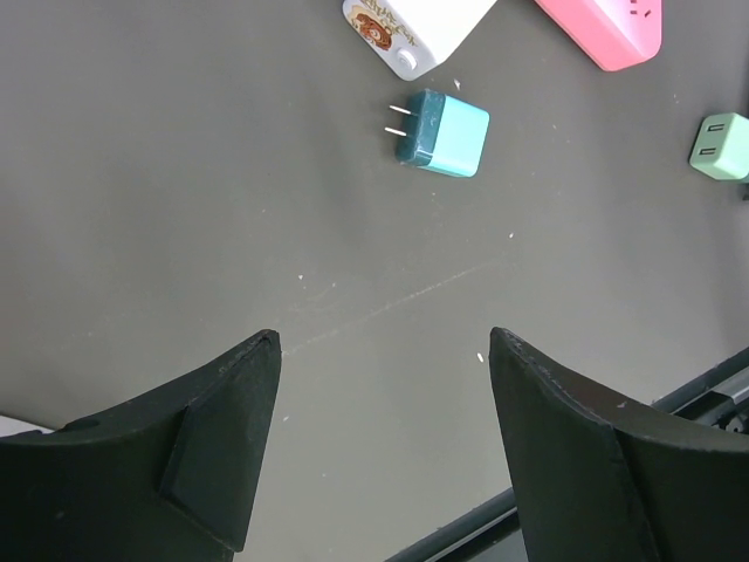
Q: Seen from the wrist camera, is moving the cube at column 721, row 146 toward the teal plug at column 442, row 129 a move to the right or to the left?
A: left
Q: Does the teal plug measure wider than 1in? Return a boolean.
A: true
